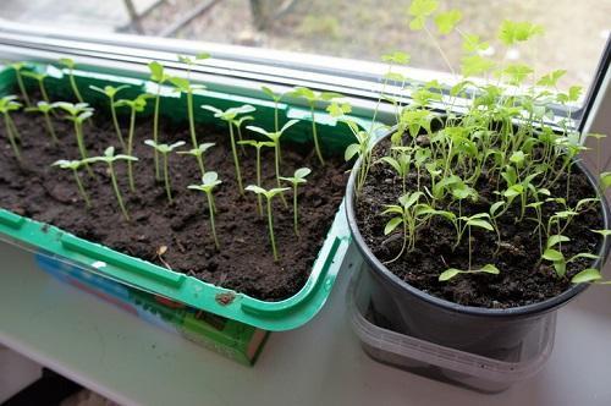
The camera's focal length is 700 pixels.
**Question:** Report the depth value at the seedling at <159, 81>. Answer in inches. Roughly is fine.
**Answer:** 20

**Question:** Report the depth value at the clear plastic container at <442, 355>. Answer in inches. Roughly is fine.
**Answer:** 16

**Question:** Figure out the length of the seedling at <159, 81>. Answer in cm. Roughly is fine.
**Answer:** 8

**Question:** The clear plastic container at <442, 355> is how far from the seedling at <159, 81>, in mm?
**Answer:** 268

